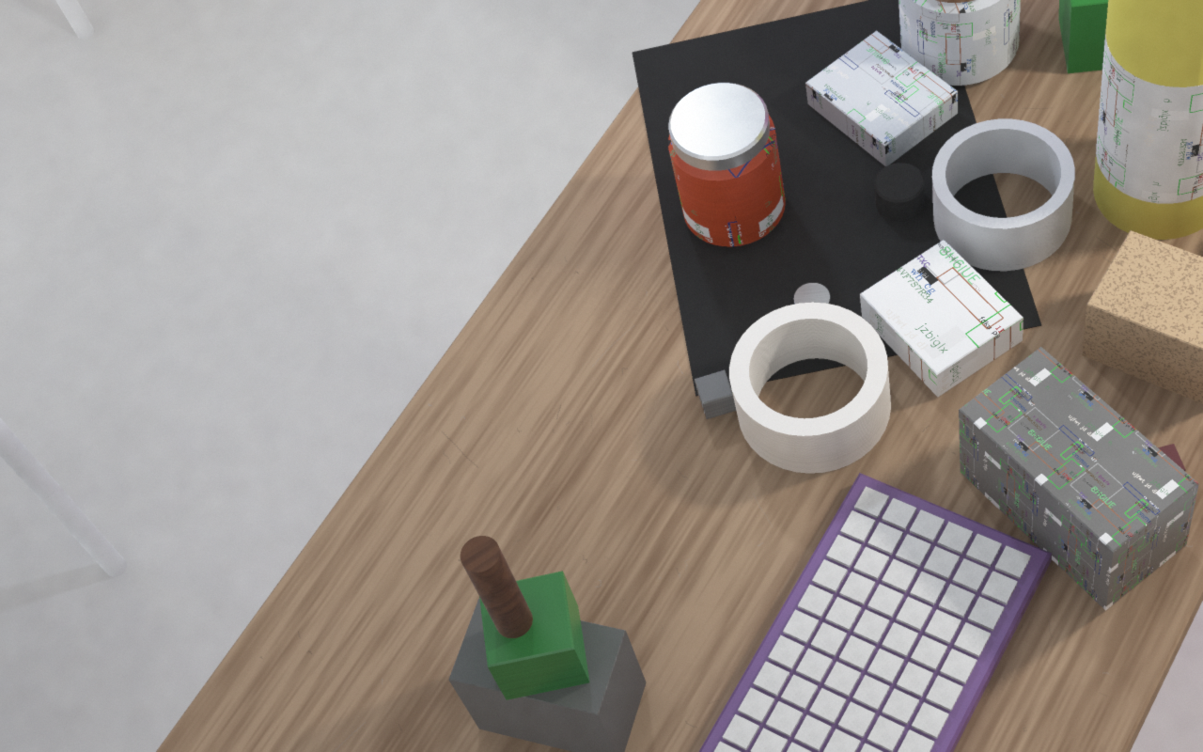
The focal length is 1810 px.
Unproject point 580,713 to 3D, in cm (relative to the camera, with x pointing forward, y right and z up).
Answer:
(103.3, -1.2, -19.3)

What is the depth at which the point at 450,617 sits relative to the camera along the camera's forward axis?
1164mm

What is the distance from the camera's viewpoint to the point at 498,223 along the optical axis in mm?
2536

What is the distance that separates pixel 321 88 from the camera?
107.72 inches

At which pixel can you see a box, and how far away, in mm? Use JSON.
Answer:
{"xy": [882, 98], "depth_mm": 1296}

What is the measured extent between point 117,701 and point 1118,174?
1.50m

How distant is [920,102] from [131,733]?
137.4cm

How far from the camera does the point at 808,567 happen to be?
1122 mm

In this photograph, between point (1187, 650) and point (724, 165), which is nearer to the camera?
point (724, 165)

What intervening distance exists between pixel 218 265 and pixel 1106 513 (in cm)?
177.6

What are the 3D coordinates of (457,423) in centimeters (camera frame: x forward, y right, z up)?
(124.3, -9.9, -3.3)

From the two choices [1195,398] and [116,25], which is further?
[116,25]

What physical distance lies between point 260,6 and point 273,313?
0.61 m

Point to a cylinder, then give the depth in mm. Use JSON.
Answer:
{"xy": [496, 587], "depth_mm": 953}

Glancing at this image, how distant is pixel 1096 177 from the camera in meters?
1.23

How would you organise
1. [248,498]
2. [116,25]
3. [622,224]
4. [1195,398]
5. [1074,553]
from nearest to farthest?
[1074,553], [1195,398], [622,224], [248,498], [116,25]

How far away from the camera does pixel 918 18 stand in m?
1.27

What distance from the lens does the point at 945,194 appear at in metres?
1.21

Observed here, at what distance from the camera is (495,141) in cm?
261.8
